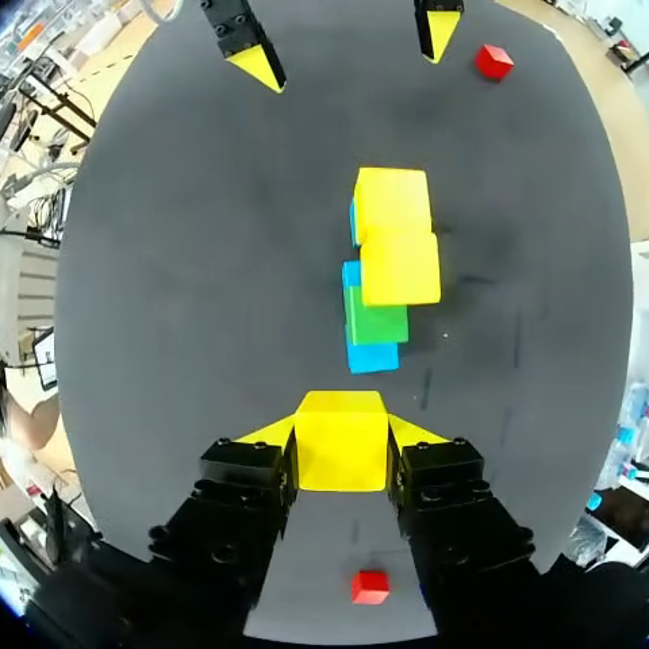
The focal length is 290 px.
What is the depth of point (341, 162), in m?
0.20
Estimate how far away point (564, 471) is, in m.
0.22
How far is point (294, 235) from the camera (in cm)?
19.9
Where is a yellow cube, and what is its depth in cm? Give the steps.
Location: (399, 262)
Edge pixels: (362, 271), (439, 267)
Size in the image = sqrt((439 - 362)^2 + (271 - 267)^2) = 77 px
Actual size: about 3.2 cm
Distance = focal length * actual size / size in the image = 290 * 3.2 / 77 = 12.1 cm
